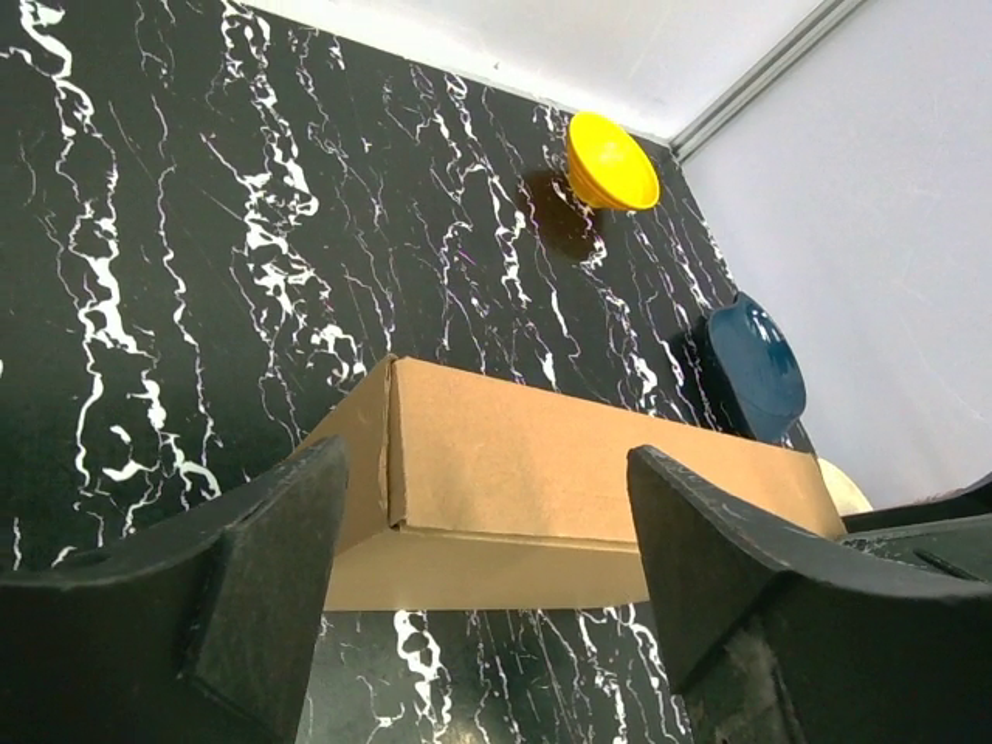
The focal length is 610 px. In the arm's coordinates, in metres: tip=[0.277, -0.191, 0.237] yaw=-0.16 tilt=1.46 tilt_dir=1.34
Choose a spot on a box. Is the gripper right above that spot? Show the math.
Box: at (487, 504)
Where the gripper would land: (413, 505)
Offset right in the image ≈ 0.026 m
Offset up in the image ≈ 0.006 m
Image right, in the arm's axes = (cos(yaw), sin(yaw)) = (cos(-0.16), sin(-0.16)) = (0.987, -0.159)
Image up, in the arm's axes = (-sin(yaw), cos(yaw)) = (0.159, 0.987)
Move = offset right × image right + offset up × image up = 0.026 × (0.987, -0.159) + 0.006 × (0.159, 0.987) = (0.027, 0.002) m
Target = tip + move = (0.277, -0.191) + (0.027, 0.002) = (0.304, -0.189) m
Length of the move = √(0.027² + 0.002²) = 0.027 m
Lined up (within 0.02 m)? 0.027 ≥ 0.02, so no
